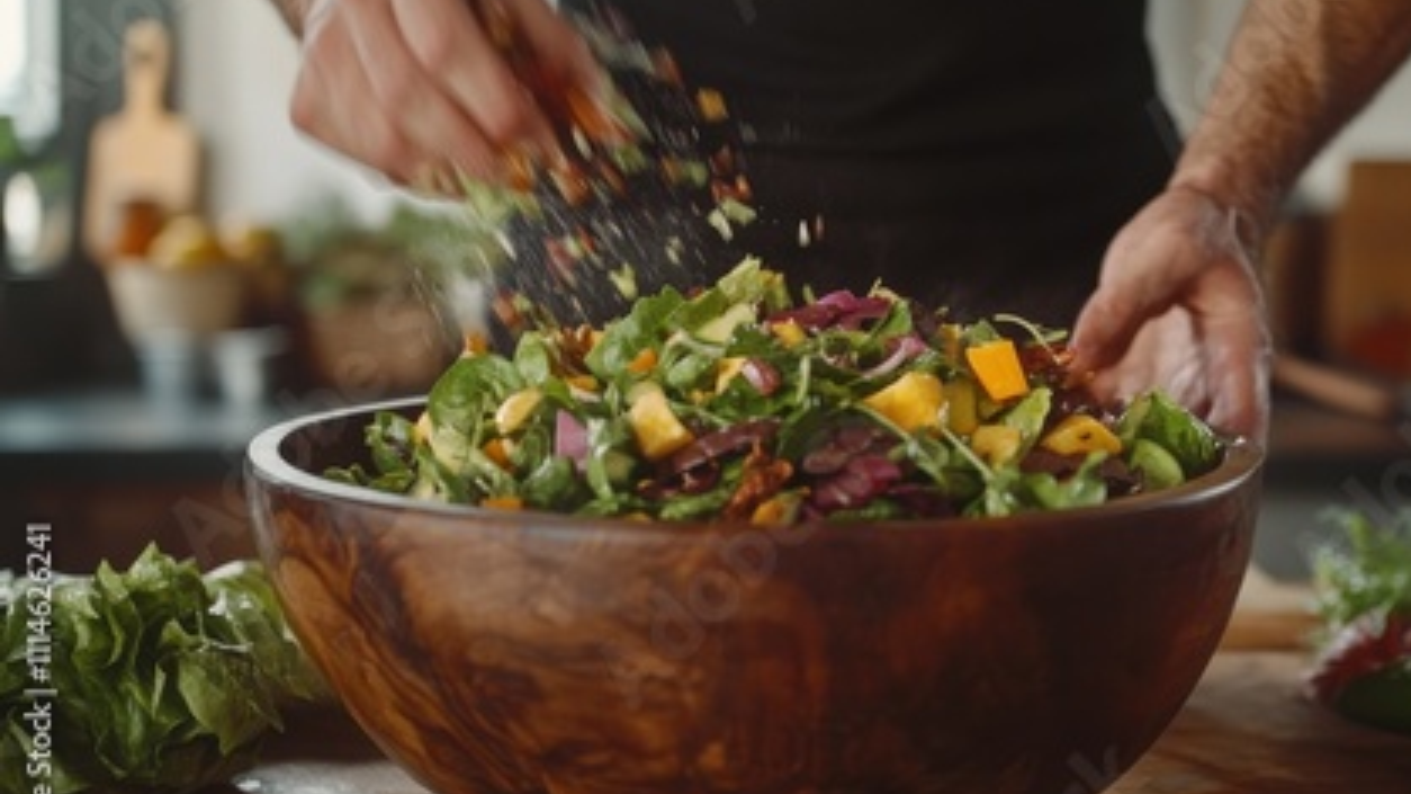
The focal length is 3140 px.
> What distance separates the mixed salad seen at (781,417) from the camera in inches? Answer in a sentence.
It's 46.8in away.
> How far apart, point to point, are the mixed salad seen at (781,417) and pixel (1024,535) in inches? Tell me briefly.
Around 5.3in, point to point.
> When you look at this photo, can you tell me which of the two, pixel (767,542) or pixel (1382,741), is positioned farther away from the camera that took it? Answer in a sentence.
The farther one is pixel (1382,741).
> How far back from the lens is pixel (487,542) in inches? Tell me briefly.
Close to 43.0in.
